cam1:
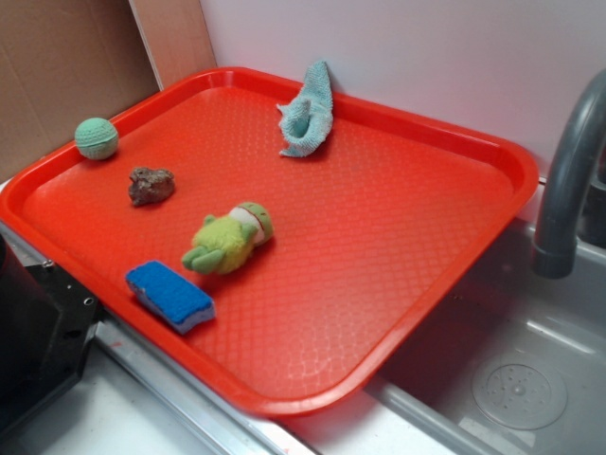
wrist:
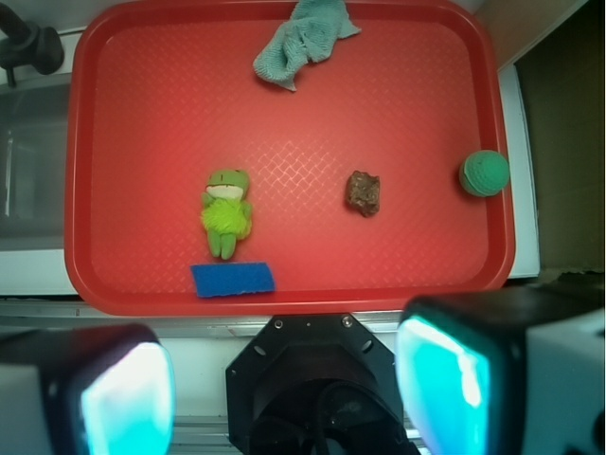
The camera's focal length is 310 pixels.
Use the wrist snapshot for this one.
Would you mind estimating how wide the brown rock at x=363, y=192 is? 29 mm
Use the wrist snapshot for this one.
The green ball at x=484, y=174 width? 42 mm
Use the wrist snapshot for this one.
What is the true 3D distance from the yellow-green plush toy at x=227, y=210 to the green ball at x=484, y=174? 224 mm
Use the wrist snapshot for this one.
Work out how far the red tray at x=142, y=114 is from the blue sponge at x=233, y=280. 181 mm
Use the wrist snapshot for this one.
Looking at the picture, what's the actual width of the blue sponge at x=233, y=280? 30 mm
